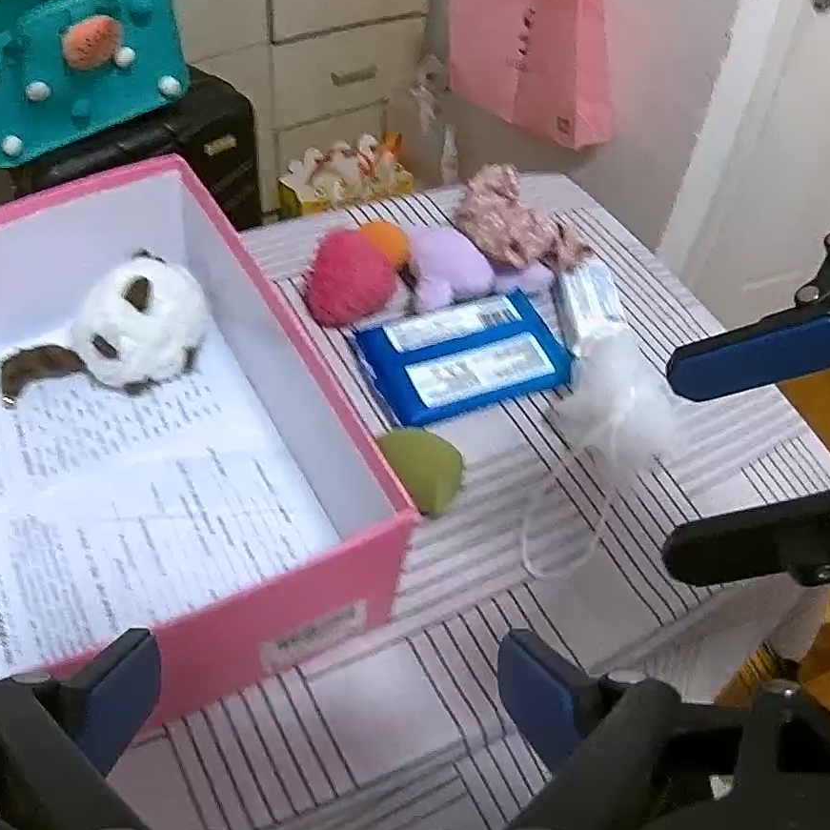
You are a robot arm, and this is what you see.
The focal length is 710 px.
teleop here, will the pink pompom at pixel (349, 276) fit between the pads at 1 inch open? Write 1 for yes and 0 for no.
0

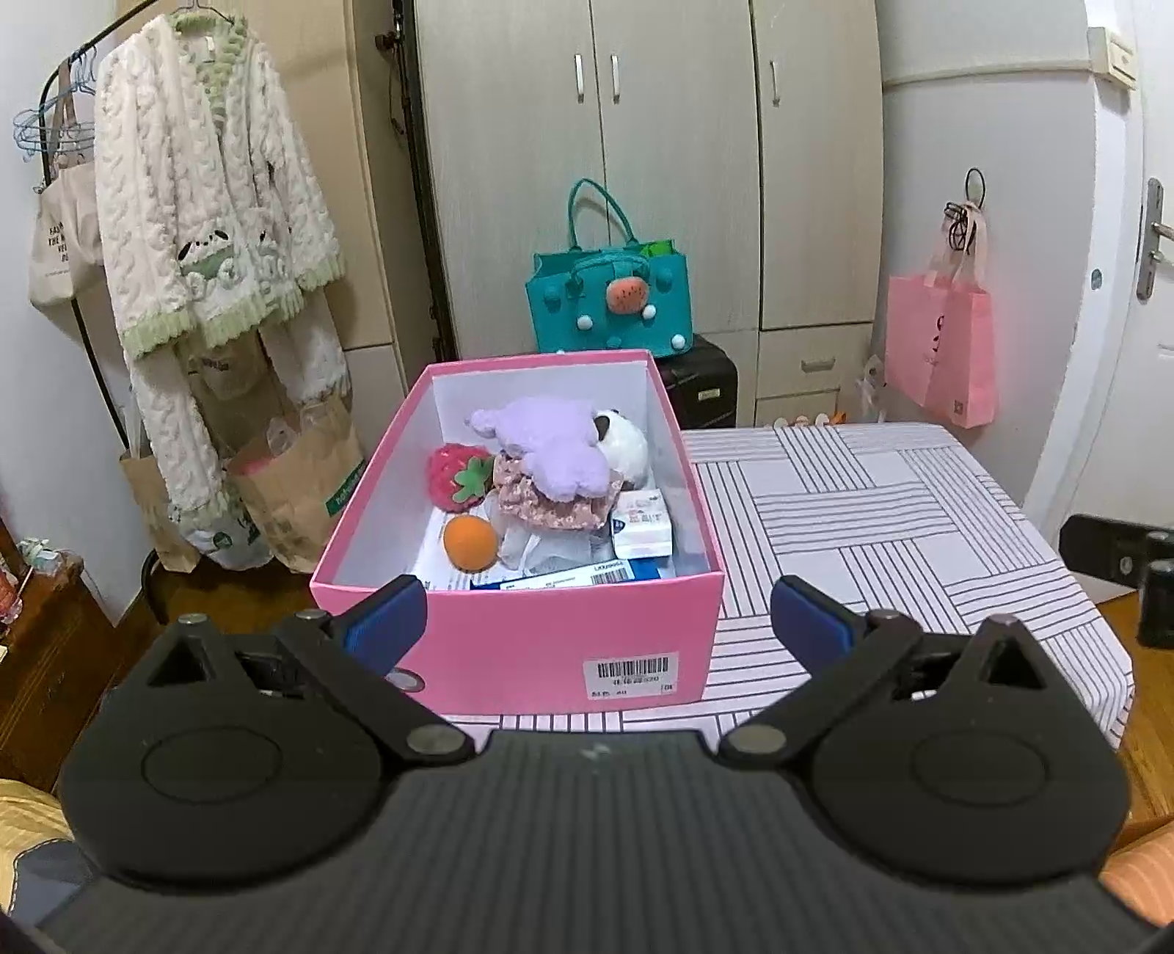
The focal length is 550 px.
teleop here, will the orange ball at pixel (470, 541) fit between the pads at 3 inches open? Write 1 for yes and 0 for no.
1

